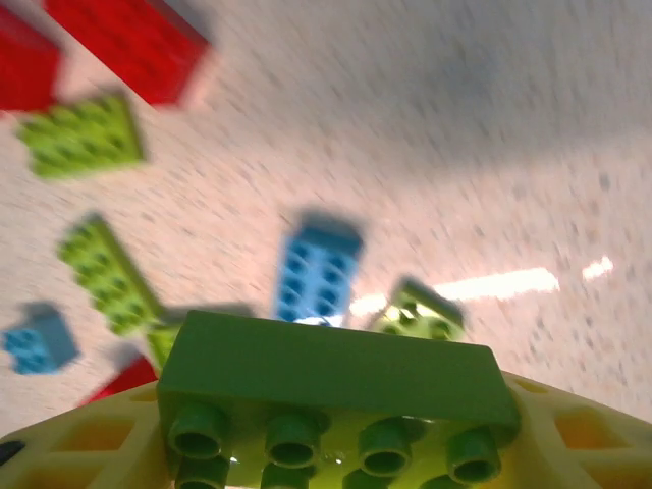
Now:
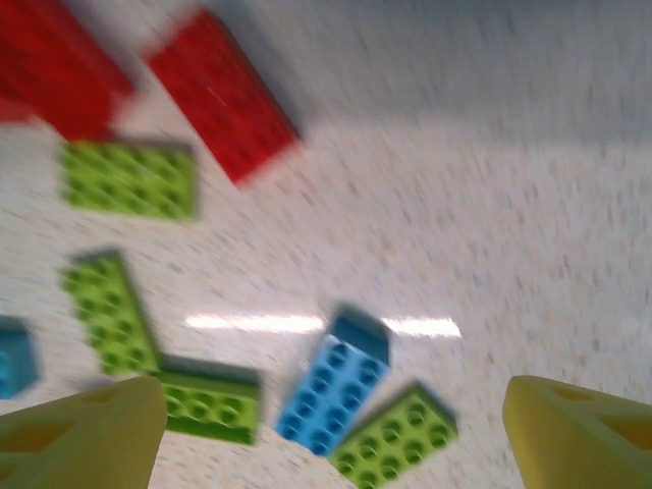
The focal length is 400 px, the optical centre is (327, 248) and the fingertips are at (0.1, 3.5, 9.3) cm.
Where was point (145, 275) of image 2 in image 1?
[125, 232]
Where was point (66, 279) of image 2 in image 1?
[62, 251]
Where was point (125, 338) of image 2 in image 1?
[122, 295]
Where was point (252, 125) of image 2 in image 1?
[140, 33]
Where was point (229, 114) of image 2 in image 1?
[122, 32]
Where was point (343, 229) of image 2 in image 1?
[279, 128]
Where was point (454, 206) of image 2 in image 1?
[382, 61]
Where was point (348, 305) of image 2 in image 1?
[309, 210]
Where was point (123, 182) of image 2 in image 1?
[74, 141]
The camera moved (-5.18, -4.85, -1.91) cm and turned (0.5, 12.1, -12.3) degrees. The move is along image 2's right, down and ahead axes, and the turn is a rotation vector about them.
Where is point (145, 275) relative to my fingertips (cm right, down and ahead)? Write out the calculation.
In image 1: (125, 232)
Lens distortion: small
Corrected for the turn = (125, 232) rotated by (-0.5, -12.1, 12.3) degrees = (15, 175)
Shift in x = 15 - 145 = -130 px
Pixels from centre = 15 - 327 = -312 px
Depth = (focal length · move right - pixels from centre · move ahead) / shift = (400 · (-5.18) - (-312) · (-1.91)) / (-130) = (-2072 - 595.92) / (-130) = -2667.92 / (-130) = 20.5 cm
Right of the camera = (x - centre x) · depth / focal length = (145 - 327) · 20.5 / 400 = -9.3 cm
Down from the camera = (y - centre y) · depth / focal length = (275 - 248) · 20.5 / 400 = 1.4 cm
Offset = (right, down, depth) - fingertips = (-9.3, 1.4, 20.5) - (0.1, 3.5, 9.3) = (-9.4, -2.1, 11.2) cm
Would the fingertips close on that exact spot? no
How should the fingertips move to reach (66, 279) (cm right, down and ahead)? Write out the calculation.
In image 1: (62, 251)
Lens distortion: small
Corrected for the turn = (62, 251) rotated by (-0.5, -12.1, 12.3) degrees = (-74, 178)
Shift in x = -74 - 66 = -140 px
Pixels from centre = -74 - 327 = -401 px
Depth = (focal length · move right - pixels from centre · move ahead) / shift = (400 · (-5.18) - (-401) · (-1.91)) / (-140) = (-2072 - 765.91) / (-140) = -2837.91 / (-140) = 20.3 cm
Right of the camera ≈ -13.4 cm
Down from the camera ≈ 1.6 cm
Offset = (right, down, depth) - fingertips = (-13.4, 1.6, 20.3) - (0.1, 3.5, 9.3) = (-13.5, -1.9, 11.0) cm
Would the fingertips close on that exact spot? no
